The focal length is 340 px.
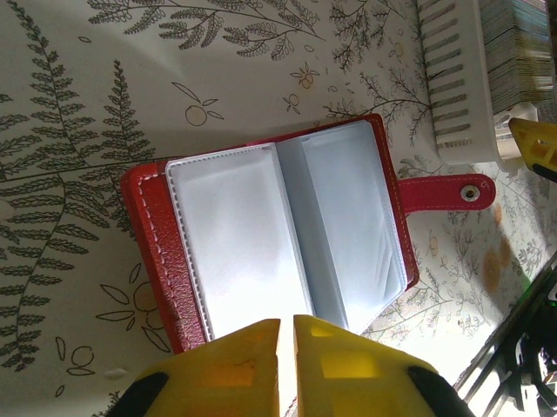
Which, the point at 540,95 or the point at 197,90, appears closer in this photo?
the point at 197,90

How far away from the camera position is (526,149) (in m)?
0.228

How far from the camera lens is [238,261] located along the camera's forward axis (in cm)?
11.4

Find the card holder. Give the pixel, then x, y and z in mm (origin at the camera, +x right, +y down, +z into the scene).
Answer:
(287, 230), at (2, 9, 136)

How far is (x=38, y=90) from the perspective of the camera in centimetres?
9.6

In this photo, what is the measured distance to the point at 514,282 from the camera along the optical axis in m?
0.337

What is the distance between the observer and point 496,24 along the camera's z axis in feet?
0.658

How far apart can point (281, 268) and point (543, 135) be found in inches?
8.04

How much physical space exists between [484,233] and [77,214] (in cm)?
30.7

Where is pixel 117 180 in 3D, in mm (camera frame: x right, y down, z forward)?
(-52, -9, 108)

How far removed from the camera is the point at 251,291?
4.62 inches

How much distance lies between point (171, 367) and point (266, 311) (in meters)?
0.059

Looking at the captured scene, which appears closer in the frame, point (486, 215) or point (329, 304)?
point (329, 304)

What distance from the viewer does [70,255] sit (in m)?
0.099

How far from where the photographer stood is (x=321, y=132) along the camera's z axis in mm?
150

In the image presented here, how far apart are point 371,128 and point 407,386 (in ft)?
0.481

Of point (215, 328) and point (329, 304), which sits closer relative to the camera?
point (215, 328)

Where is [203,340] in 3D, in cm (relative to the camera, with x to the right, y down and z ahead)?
(-2.3, 3.9, 10.0)
